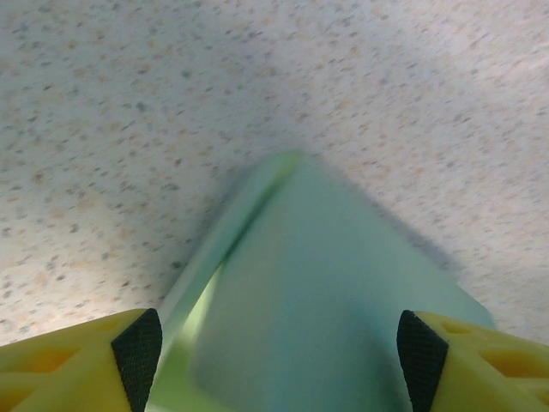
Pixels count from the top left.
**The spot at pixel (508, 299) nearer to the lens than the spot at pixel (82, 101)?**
No.

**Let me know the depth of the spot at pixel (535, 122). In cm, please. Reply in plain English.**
The spot at pixel (535, 122) is at a depth of 24.9 cm.

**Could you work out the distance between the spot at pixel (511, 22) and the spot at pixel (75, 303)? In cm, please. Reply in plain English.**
The distance of the spot at pixel (511, 22) from the spot at pixel (75, 303) is about 32.4 cm.

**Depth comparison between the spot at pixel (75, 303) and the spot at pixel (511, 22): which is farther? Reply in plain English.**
Of the spot at pixel (75, 303) and the spot at pixel (511, 22), the one sitting further away is the spot at pixel (511, 22).

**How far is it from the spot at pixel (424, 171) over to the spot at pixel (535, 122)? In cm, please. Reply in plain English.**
The distance of the spot at pixel (424, 171) from the spot at pixel (535, 122) is about 11.7 cm.

